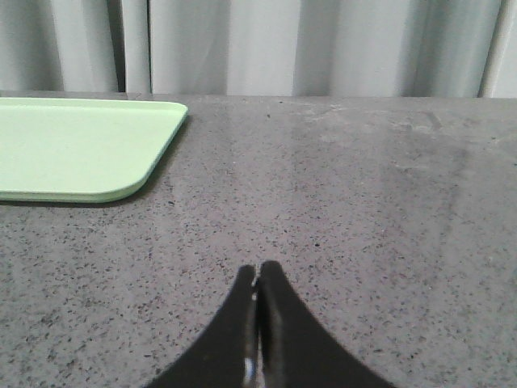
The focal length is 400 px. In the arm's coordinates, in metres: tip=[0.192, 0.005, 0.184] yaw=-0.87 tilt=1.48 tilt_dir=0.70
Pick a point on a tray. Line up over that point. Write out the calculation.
Tray: at (69, 149)
Going straight down, the gripper lands: below the picture
Gap right in the picture ≈ -0.197 m
Gap up in the picture ≈ 0.293 m
Picture right, in the arm's axes = (cos(yaw), sin(yaw)) = (cos(-0.87), sin(-0.87)) = (0.645, -0.764)
Picture up, in the arm's axes = (-sin(yaw), cos(yaw)) = (0.764, 0.645)
Move = gap right * picture right + gap up * picture up = -0.197 * (0.645, -0.764) + 0.293 * (0.764, 0.645) = (0.097, 0.339) m
Goal = tip + move = (0.192, 0.005) + (0.097, 0.339) = (0.289, 0.344) m
Length of the move = sqrt(0.097^2 + 0.339^2) = 0.353 m
Already lined up (within 0.02 m)? 0.353 >= 0.02, so no
